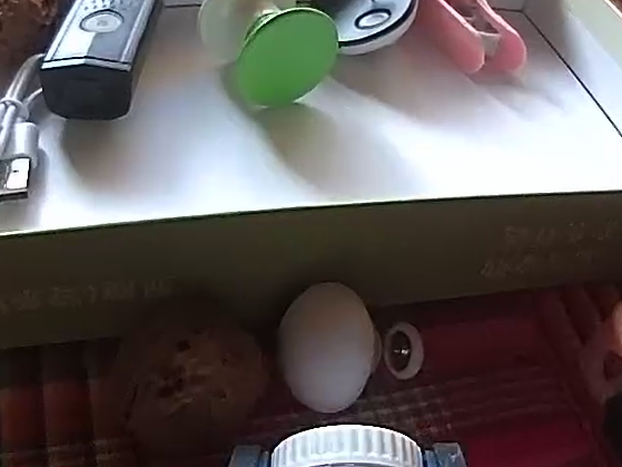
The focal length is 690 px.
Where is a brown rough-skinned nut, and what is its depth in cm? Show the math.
Pixel: (188, 370)
Edge pixels: (127, 432), (245, 328)
Span in pixels = sqrt((245 - 127)**2 + (432 - 328)**2) = 157 px
Actual span ~ 3.0 cm
Depth = focal length * actual span / span in pixels = 690 * 3.0 / 157 = 13.2 cm
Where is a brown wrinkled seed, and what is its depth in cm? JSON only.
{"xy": [13, 11], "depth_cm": 18.1}
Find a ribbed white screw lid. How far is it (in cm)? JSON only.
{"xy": [347, 449], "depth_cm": 10.7}
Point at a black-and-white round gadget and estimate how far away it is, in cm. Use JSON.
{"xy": [372, 8], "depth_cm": 21.5}
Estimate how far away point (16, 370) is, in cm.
13.8
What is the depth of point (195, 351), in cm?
12.4
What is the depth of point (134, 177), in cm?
17.5
